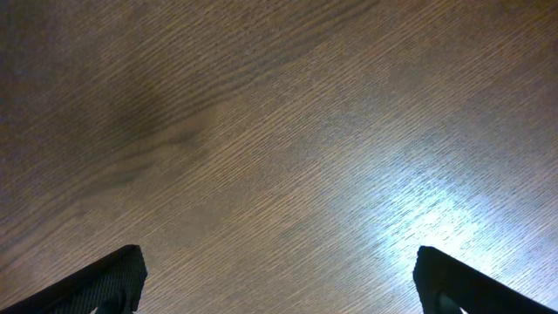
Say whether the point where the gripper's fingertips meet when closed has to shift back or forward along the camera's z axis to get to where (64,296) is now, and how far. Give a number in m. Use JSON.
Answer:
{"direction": "back", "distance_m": 0.033}

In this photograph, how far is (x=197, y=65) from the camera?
7.91 inches

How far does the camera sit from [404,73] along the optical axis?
0.210 metres

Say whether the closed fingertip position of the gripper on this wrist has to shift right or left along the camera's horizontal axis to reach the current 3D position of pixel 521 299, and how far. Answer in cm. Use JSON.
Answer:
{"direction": "right", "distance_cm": 5.2}

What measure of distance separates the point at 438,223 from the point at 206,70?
0.695 ft

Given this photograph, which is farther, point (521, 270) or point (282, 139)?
point (521, 270)

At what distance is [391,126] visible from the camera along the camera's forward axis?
213 mm

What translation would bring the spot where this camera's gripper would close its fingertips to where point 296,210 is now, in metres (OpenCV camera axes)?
(0.016, 0.006, 0.118)

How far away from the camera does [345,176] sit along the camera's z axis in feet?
0.700

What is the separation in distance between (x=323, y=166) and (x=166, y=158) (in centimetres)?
11.5

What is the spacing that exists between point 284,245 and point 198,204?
0.072 m

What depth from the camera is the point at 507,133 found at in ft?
0.718

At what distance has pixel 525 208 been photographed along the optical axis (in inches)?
8.85

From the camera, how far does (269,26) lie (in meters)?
0.202

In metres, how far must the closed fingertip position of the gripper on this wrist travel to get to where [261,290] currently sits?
0.140

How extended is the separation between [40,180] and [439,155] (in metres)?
0.296

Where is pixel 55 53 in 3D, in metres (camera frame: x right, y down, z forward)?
(-0.154, -0.071, 0.195)

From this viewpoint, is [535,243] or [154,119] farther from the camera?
[535,243]

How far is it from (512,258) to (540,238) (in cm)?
2.8

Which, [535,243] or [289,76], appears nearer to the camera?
[289,76]

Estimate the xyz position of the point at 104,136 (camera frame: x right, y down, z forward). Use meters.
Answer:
(-0.123, -0.014, 0.201)

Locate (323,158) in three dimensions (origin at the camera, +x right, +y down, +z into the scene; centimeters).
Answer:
(3.5, 0.2, 21.1)

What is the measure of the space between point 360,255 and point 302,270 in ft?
0.154

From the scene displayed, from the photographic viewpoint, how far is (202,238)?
0.211m

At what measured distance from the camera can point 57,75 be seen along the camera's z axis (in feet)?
0.642
